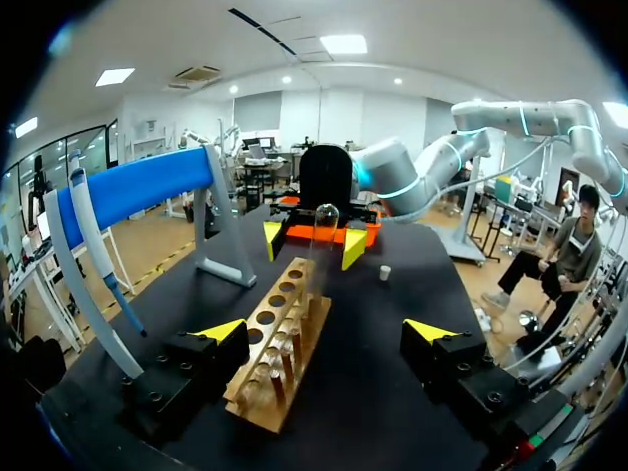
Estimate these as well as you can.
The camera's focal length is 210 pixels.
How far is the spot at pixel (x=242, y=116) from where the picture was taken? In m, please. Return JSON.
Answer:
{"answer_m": 5.28}
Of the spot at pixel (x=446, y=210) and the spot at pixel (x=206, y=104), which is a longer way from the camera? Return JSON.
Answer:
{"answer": "spot at pixel (x=206, y=104)"}
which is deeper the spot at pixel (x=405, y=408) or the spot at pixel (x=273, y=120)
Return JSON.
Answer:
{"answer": "spot at pixel (x=273, y=120)"}
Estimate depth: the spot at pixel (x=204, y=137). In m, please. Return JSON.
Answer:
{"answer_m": 2.35}
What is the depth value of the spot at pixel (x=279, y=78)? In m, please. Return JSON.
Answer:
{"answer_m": 3.63}
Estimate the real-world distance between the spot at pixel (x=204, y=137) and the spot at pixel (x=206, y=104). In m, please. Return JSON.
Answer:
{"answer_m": 3.30}
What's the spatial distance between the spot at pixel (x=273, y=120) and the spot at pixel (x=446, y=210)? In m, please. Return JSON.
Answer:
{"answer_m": 4.82}
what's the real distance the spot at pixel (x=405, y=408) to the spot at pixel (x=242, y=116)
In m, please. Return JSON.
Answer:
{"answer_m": 6.69}
